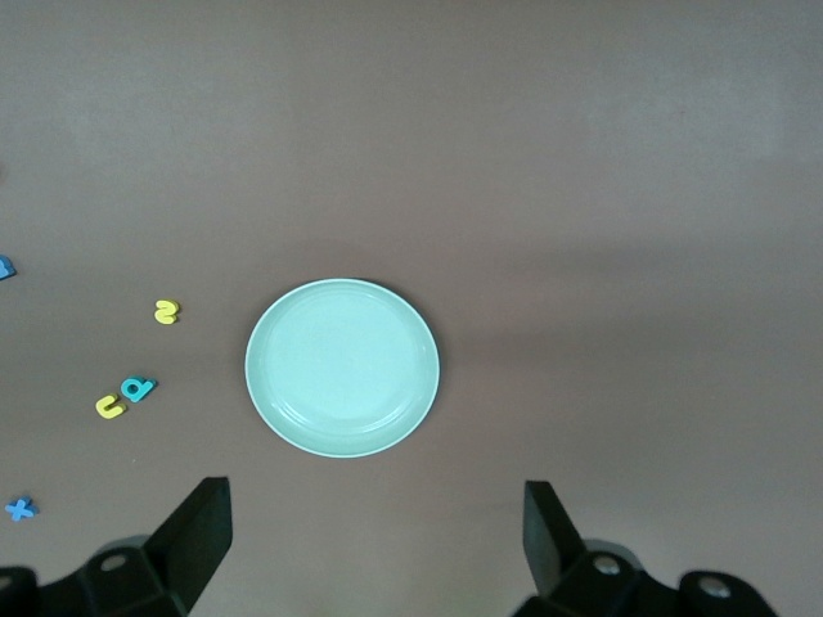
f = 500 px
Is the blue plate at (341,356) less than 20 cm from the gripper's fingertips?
no
